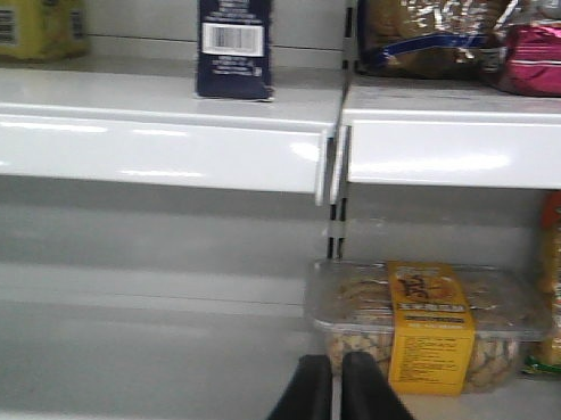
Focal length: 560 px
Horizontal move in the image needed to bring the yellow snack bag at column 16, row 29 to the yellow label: right.
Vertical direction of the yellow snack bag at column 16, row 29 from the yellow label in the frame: up
